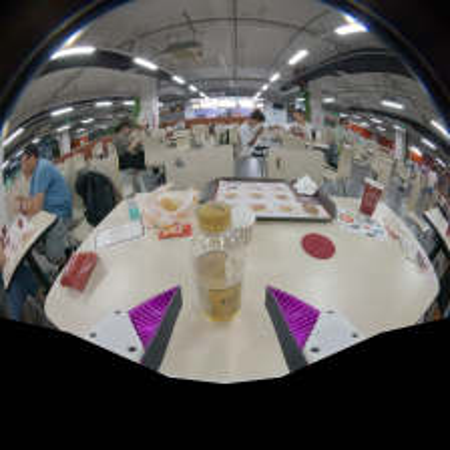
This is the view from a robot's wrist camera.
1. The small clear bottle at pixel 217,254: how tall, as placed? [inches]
7.0
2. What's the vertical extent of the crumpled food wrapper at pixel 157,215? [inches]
2.7
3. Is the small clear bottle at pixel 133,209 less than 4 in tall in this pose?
yep
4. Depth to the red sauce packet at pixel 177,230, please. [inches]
16.7
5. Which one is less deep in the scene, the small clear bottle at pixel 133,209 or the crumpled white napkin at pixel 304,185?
small clear bottle
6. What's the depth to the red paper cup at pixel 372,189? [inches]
16.9
